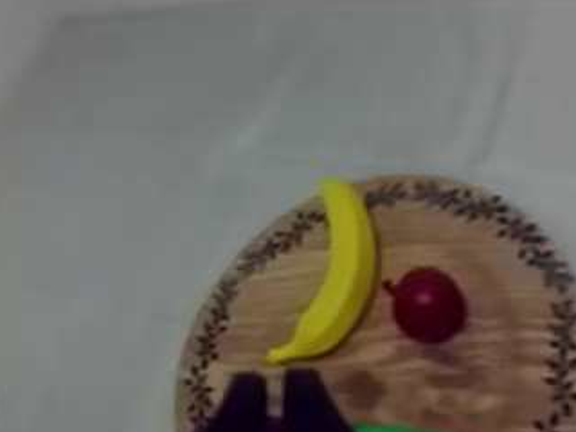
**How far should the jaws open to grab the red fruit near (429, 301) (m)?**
Somewhere near 0.047 m.

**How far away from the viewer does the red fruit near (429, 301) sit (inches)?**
Around 17.4 in.

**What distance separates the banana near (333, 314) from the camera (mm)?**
It's 482 mm away.

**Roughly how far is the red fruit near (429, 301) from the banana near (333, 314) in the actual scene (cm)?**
Close to 7.2 cm.

